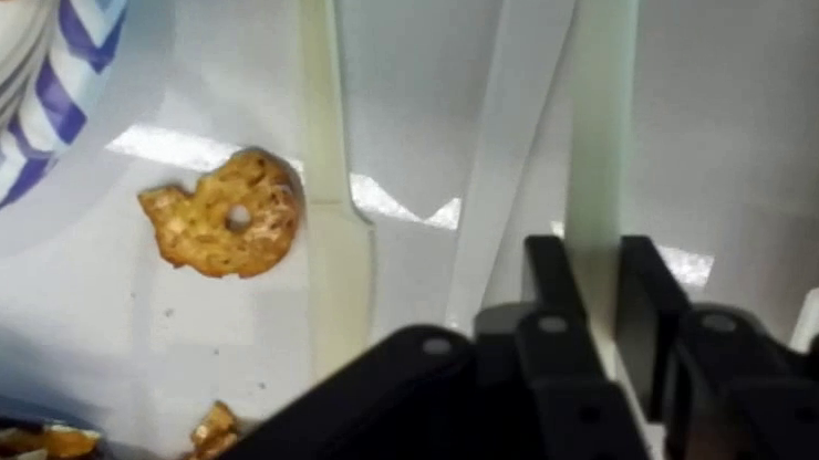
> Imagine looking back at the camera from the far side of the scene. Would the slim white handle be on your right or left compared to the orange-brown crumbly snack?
left
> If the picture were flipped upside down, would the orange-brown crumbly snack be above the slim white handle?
yes
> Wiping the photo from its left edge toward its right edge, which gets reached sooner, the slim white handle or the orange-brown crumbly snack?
the orange-brown crumbly snack
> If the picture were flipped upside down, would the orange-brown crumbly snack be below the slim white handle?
no
